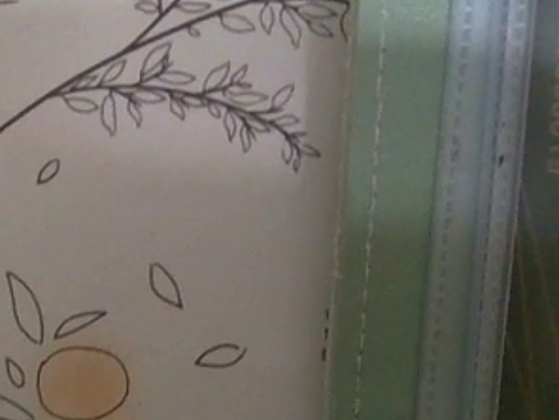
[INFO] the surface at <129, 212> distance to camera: 99 mm
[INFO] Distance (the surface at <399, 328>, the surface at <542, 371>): 18 mm
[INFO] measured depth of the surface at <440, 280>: 95 mm
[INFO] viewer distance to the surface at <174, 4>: 95 mm
